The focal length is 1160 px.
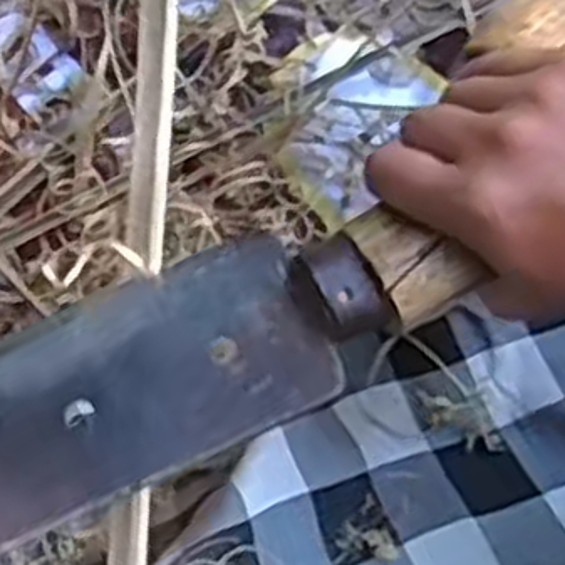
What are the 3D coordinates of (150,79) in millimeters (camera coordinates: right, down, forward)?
(-49, -75, 427)

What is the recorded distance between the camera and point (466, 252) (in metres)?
0.389

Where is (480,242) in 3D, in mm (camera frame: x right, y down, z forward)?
(63, -13, 382)

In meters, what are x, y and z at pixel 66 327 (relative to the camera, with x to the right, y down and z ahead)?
(-0.075, 0.016, 0.404)

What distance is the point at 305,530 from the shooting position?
44.6cm

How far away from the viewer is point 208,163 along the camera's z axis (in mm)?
606

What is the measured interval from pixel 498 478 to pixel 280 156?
0.694 ft

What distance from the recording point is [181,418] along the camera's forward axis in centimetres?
38.7

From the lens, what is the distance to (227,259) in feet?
1.347

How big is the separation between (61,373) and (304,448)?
11.1 cm

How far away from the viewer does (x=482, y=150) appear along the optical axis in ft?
1.221

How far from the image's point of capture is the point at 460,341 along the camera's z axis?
0.490m

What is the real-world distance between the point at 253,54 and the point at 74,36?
10.2cm

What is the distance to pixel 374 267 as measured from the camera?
0.390 metres

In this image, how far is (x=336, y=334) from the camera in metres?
0.397
